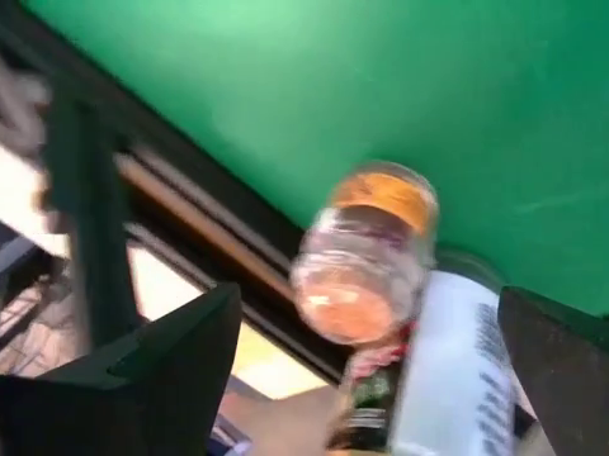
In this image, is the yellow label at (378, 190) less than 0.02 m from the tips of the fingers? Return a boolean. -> False
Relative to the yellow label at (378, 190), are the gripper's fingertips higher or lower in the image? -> Lower
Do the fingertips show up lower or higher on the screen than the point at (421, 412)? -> Higher
